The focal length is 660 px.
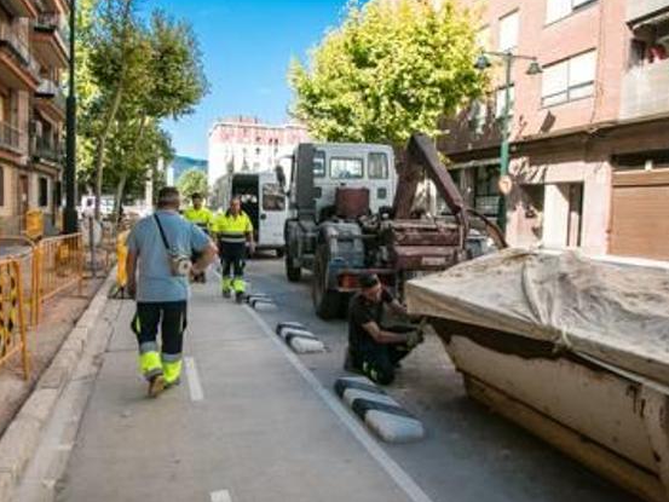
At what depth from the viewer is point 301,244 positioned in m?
11.6

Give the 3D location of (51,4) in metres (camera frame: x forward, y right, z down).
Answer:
(31.70, -13.97, -12.18)

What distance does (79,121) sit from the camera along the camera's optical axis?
38.2 m

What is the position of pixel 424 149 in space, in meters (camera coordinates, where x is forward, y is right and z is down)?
(9.05, 1.21, -1.39)

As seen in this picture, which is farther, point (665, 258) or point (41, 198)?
point (41, 198)

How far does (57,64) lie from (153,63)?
16.9 m

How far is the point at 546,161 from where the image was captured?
23659mm

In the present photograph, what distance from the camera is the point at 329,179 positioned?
12.6 meters

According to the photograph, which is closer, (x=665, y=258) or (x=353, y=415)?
(x=353, y=415)

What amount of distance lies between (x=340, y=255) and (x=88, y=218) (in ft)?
25.2

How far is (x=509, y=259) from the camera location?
5265mm

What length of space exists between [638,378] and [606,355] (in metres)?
0.22

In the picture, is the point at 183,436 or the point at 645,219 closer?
the point at 183,436

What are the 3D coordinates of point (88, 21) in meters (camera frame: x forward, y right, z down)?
(28.91, -11.02, -10.31)

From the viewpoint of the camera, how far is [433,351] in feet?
24.9

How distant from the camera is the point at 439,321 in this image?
5.19m

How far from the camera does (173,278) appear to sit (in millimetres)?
5617

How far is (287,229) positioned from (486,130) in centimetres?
1518

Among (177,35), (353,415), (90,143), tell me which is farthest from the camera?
(90,143)

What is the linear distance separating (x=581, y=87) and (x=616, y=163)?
116 inches

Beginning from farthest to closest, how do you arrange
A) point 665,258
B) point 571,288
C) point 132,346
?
point 665,258 > point 132,346 > point 571,288

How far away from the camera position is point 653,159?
63.1ft

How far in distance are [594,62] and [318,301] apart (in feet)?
51.1
